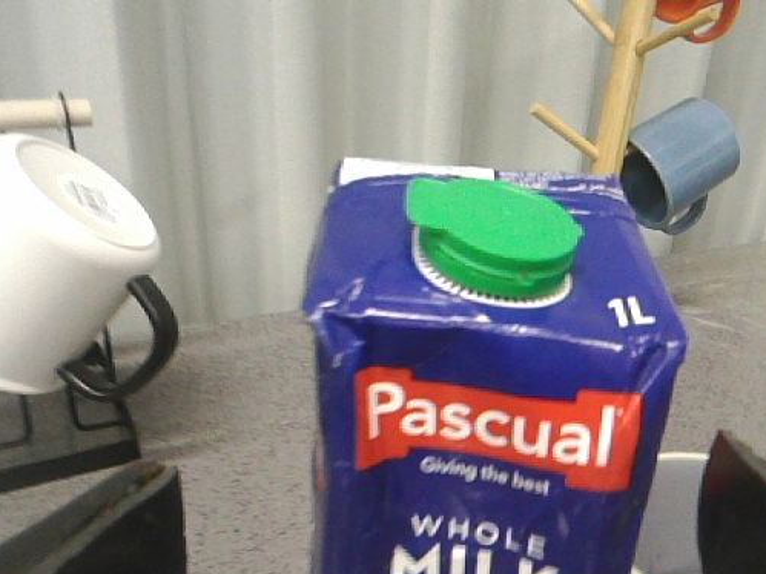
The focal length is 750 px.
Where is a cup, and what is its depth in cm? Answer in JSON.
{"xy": [52, 244], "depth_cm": 31.6}
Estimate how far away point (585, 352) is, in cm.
13.5
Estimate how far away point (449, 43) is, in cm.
59.8
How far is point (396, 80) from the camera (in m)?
0.618
